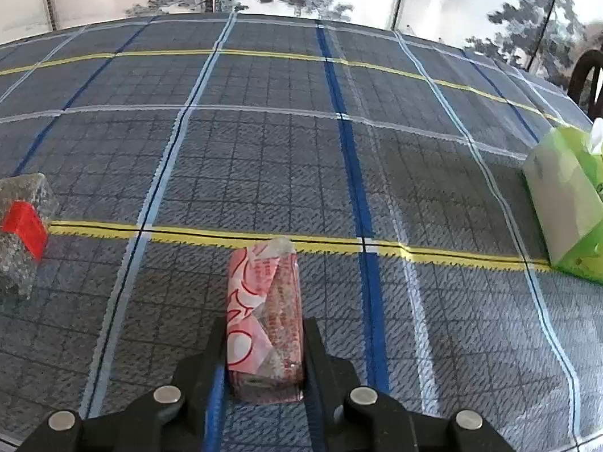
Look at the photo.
In this photo, which way should my eyes move to go from the red label located at (29, 229) to the pink wrapped snack bar located at (265, 298), right or left?
A) left
B) right
B)

If the robot clears objects from right to left in the image, which does it pick first, the pink wrapped snack bar located at (265, 298) or the red label located at (29, 229)?
A) the red label
B) the pink wrapped snack bar
B)

